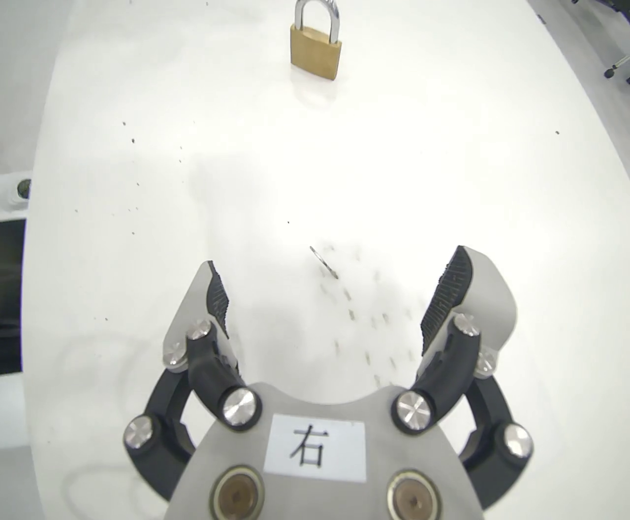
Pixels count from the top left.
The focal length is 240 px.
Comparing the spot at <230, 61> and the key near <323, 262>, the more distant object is the spot at <230, 61>.
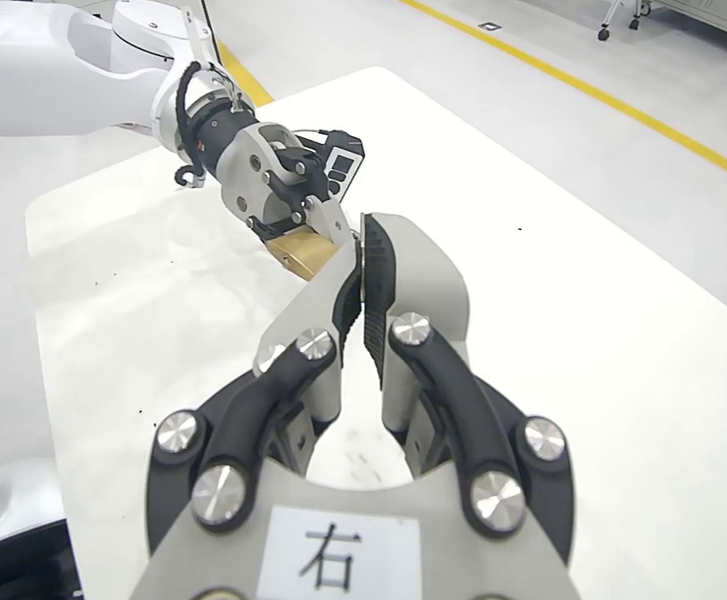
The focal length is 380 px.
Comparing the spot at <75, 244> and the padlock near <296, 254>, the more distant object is the spot at <75, 244>.
